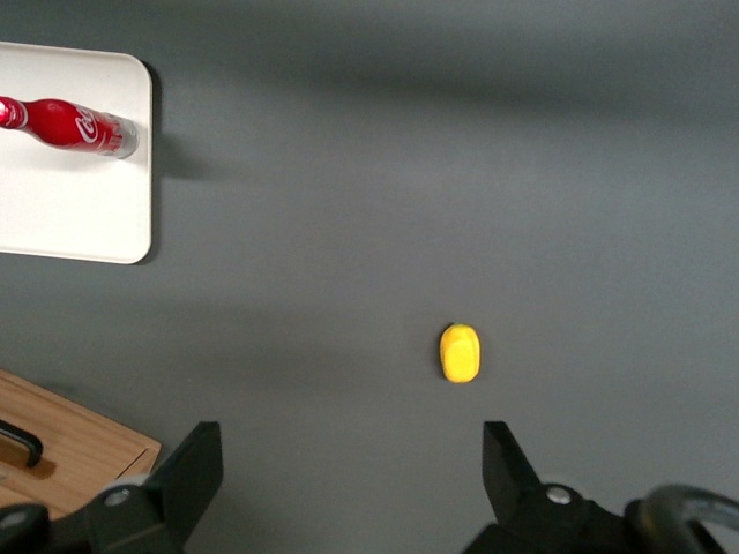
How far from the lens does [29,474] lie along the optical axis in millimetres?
503

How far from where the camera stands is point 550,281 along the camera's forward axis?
0.60 metres

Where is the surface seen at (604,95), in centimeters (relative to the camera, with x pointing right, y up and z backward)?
(28.8, 22.9, -55.4)

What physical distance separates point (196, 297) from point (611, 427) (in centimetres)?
61.4

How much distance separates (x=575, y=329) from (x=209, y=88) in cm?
57.8

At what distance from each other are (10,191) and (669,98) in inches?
33.89

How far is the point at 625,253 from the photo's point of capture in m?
0.59

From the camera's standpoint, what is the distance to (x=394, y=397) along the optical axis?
2.069ft

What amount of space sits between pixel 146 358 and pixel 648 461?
73.9 centimetres

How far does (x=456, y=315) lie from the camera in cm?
60.8

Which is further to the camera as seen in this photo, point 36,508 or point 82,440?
point 82,440

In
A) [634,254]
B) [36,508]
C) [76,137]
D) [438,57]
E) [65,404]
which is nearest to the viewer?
[36,508]

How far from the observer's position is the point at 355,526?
0.67m

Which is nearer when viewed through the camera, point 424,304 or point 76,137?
point 76,137

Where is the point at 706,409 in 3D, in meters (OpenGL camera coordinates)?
(0.472, -0.188, -0.628)

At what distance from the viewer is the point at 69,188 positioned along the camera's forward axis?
1.913 feet

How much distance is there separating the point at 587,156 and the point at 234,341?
1.737 ft

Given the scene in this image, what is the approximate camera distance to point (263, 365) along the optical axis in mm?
625

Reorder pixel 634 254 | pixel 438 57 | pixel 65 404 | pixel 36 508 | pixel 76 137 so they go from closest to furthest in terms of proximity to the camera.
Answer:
pixel 36 508, pixel 76 137, pixel 438 57, pixel 634 254, pixel 65 404

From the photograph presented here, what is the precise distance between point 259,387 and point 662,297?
0.57 m

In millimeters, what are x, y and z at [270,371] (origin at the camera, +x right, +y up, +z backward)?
(-147, -132, -626)

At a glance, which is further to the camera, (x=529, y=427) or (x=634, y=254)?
(x=529, y=427)

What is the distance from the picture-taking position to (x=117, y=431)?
62.6cm
